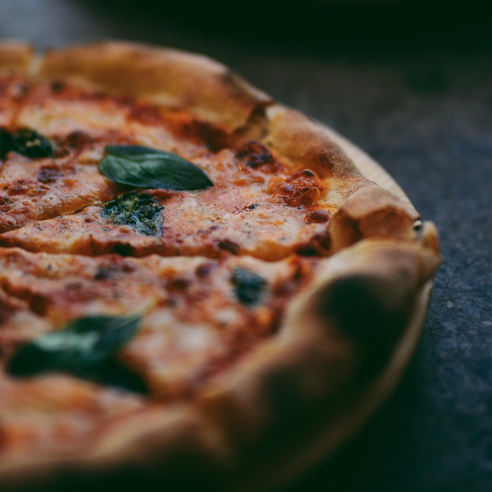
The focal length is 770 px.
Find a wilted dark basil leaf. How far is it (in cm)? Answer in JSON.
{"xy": [82, 351], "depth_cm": 35.9}
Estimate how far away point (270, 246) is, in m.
0.422
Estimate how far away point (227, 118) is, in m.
0.527
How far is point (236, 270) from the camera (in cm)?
40.2
